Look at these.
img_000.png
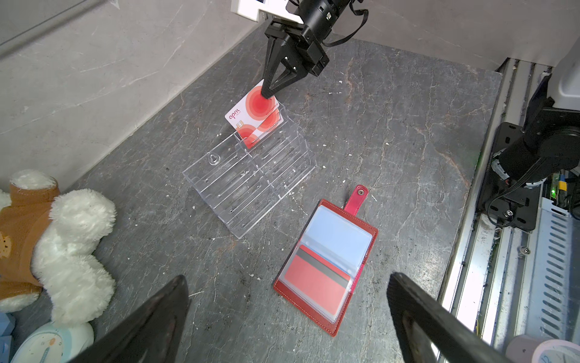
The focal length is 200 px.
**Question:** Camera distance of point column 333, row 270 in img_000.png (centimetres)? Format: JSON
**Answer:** {"answer_cm": 30.5}

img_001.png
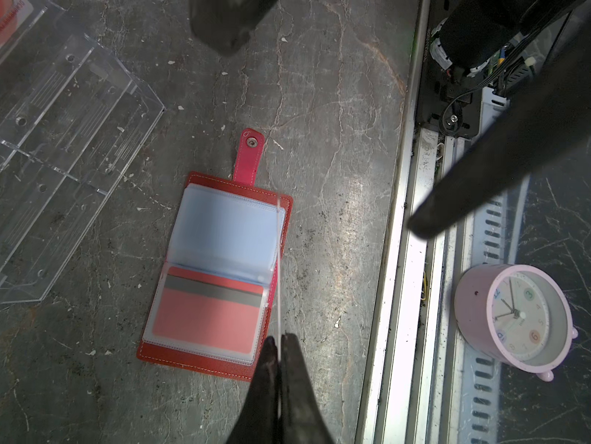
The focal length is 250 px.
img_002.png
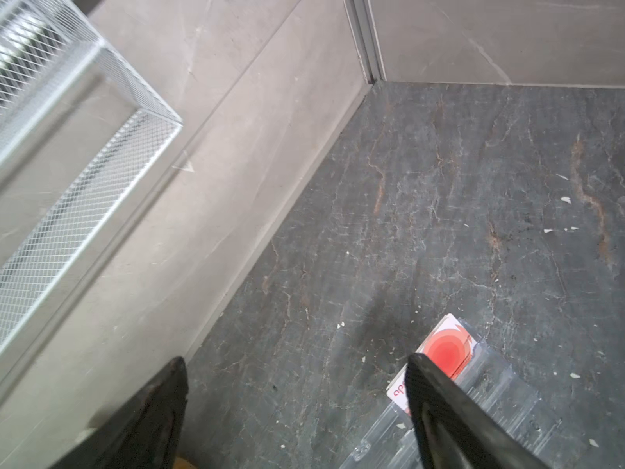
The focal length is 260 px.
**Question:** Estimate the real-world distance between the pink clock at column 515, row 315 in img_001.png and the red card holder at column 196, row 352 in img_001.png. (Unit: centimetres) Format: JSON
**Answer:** {"answer_cm": 28.6}

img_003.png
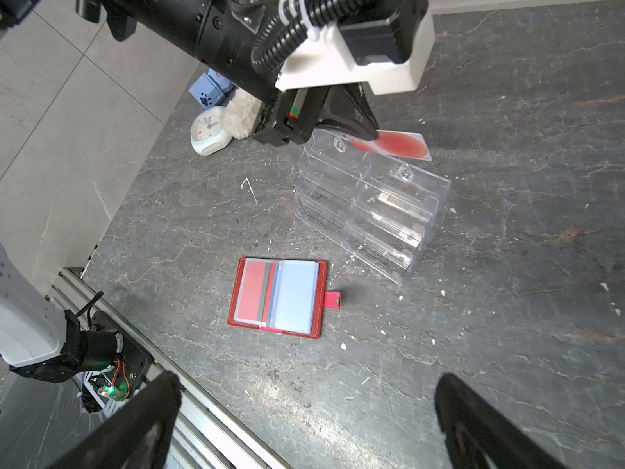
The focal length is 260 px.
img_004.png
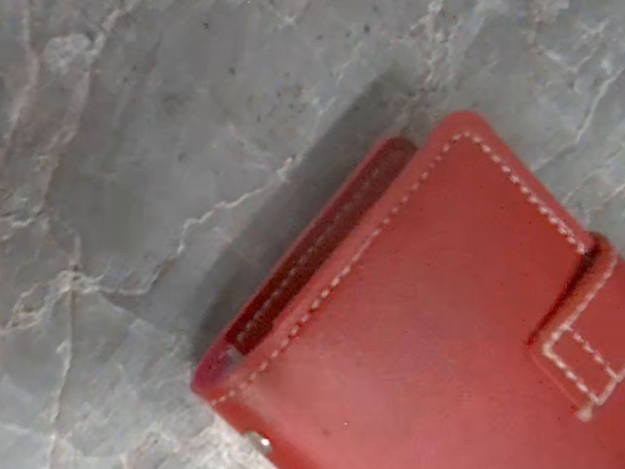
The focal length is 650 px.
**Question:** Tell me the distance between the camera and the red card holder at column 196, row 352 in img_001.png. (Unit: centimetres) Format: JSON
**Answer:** {"answer_cm": 21.1}

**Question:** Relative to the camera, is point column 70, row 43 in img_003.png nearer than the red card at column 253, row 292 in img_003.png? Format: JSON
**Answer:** {"answer": false}

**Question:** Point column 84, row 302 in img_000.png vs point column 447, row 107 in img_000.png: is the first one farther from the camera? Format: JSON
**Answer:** {"answer": false}

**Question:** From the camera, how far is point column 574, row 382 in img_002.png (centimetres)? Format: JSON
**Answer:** {"answer_cm": 28.3}

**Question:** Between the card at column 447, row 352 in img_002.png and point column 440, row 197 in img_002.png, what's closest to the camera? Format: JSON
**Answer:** {"answer": "card at column 447, row 352 in img_002.png"}

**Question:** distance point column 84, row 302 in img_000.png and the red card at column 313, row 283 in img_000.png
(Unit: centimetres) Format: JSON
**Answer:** {"answer_cm": 33.0}

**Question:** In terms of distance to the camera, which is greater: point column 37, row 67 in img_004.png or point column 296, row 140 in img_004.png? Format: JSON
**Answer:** {"answer": "point column 296, row 140 in img_004.png"}

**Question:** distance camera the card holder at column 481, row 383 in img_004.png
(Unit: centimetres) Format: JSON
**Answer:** {"answer_cm": 15.7}

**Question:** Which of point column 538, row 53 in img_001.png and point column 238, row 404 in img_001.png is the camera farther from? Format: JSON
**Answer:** {"answer": "point column 538, row 53 in img_001.png"}

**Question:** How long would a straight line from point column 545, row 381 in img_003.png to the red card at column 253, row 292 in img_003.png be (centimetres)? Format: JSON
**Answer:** {"answer_cm": 36.8}

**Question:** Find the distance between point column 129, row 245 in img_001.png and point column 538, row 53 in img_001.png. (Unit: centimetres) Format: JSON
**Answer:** {"answer_cm": 52.0}

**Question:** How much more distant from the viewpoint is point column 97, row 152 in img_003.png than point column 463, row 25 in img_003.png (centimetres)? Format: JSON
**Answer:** {"answer_cm": 21.4}

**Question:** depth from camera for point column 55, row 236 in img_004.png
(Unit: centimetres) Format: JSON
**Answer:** {"answer_cm": 13.7}

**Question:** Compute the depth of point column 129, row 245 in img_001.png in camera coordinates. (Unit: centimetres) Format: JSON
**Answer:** {"answer_cm": 22.0}

